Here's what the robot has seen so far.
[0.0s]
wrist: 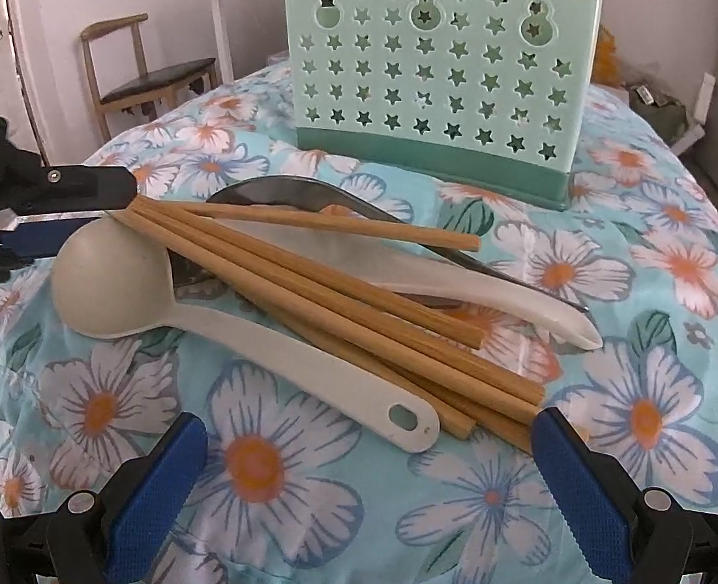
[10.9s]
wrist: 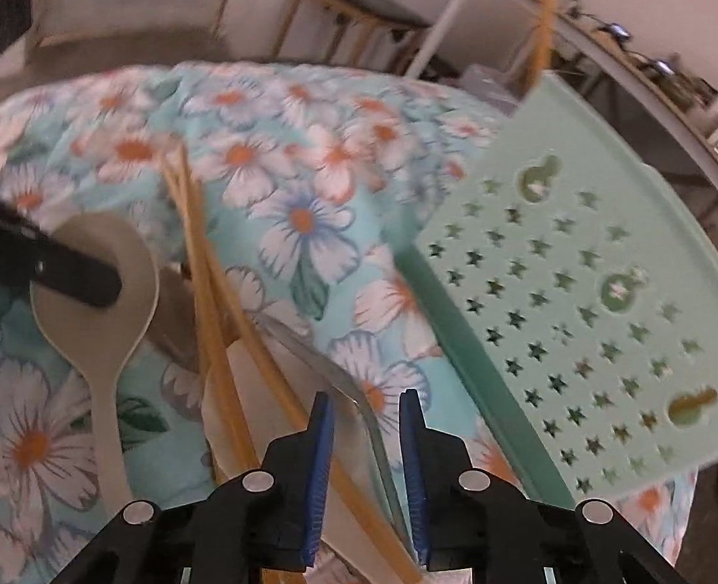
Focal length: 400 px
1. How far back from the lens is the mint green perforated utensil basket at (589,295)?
0.148 m
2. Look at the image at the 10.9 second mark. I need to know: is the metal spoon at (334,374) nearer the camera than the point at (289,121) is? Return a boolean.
true
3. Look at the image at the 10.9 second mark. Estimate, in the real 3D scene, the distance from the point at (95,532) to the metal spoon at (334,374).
0.115 m
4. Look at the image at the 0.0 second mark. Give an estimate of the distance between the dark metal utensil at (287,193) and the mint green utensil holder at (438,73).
0.107 m
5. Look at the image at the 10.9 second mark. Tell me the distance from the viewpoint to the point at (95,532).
0.097 m
